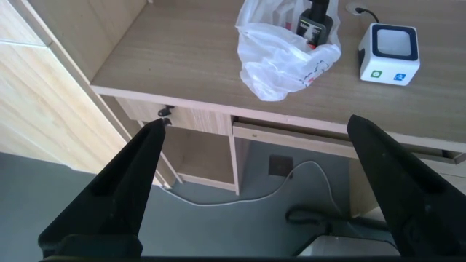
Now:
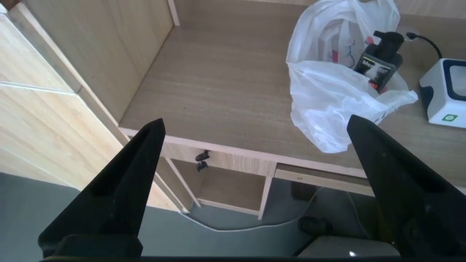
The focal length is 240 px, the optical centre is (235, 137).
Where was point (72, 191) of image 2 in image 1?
[62, 168]
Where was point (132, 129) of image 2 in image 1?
[102, 87]
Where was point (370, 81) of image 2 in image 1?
[308, 42]
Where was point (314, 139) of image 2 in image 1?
[255, 89]
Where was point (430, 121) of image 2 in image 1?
[362, 78]
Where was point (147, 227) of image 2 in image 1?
hidden
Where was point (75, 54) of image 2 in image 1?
[45, 11]
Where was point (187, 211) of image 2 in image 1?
[169, 187]
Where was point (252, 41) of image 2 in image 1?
[216, 15]
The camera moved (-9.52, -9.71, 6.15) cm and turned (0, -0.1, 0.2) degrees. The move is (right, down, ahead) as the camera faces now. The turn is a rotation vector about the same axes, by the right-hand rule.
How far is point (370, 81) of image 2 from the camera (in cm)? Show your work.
In image 1: (308, 42)
Lens distortion: small
With the camera's turn undone = (308, 42) rotated by (0, 0.1, -0.2) degrees = (308, 42)
Disparity in x = 308 - 370 = -62 px
Pixels from centre = 308 - 235 = 73 px
Depth = (focal length · move right - pixels from centre · move ahead) / disparity = (240 · (-9.52) - 73 · 6.15) / (-62) = (-2284.8 - 448.95) / (-62) = -2733.75 / (-62) = 44.1 cm
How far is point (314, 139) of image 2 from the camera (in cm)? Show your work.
In image 1: (255, 89)
Lens distortion: small
With the camera's turn undone = (255, 89) rotated by (0, 0.1, -0.2) degrees = (255, 89)
Disparity in x = 255 - 314 = -59 px
Pixels from centre = 255 - 235 = 20 px
Depth = (focal length · move right - pixels from centre · move ahead) / disparity = (240 · (-9.52) - 20 · 6.15) / (-59) = (-2284.8 - 123) / (-59) = -2407.8 / (-59) = 40.8 cm
